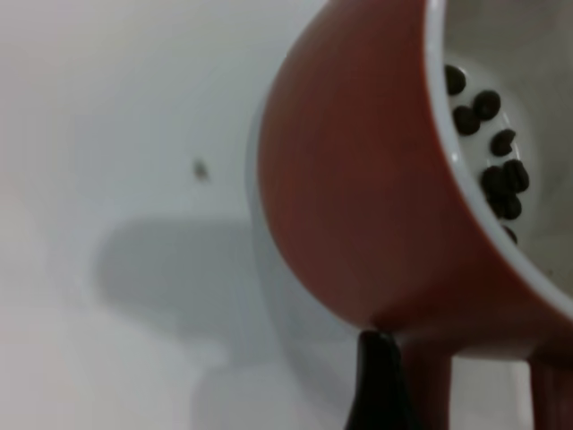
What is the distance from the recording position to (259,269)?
0.522 ft

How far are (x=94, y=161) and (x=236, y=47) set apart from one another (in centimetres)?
5.4

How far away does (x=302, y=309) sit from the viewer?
161 mm

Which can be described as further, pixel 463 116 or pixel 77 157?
pixel 463 116

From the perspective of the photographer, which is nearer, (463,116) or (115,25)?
(115,25)

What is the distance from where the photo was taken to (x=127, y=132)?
152 millimetres

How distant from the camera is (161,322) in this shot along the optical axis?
151mm

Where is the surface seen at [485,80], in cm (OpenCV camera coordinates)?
(6.9, -4.7, 18.6)

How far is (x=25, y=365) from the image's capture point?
0.142 m

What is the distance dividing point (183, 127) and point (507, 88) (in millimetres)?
111

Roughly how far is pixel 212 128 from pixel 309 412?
87 mm

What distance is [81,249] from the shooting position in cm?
14.8

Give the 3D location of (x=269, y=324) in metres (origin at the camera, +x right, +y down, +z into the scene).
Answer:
(-0.004, 0.031, 0.159)

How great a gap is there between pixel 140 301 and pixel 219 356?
1.07 inches

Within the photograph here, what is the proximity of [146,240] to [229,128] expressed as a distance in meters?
0.040

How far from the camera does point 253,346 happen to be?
0.516 feet

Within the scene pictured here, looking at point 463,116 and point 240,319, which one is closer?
point 240,319

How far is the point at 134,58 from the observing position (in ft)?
0.512

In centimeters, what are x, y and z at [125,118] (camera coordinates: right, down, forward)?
(-4.3, -2.8, 15.2)

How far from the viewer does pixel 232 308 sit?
15.6 centimetres

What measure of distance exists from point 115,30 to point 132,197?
0.048 metres
